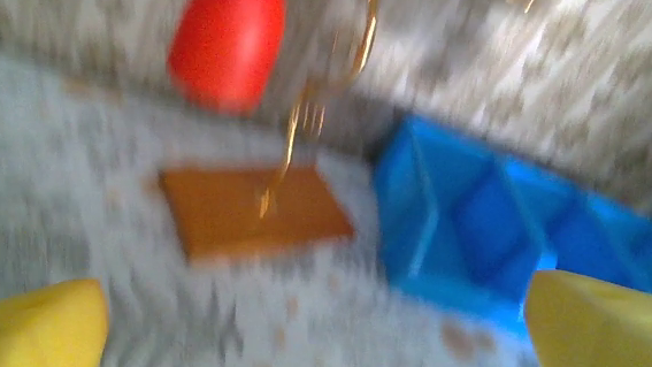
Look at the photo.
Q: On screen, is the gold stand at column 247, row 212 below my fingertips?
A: no
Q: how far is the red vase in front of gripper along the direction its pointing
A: ~24.6 centimeters
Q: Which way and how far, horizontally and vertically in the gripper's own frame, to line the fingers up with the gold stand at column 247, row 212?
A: 6.6 centimeters left; 21.6 centimeters down
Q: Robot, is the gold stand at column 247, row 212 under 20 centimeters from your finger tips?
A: no
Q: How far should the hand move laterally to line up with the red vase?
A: 6.1 centimeters left
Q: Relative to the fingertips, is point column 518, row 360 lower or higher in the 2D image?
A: lower
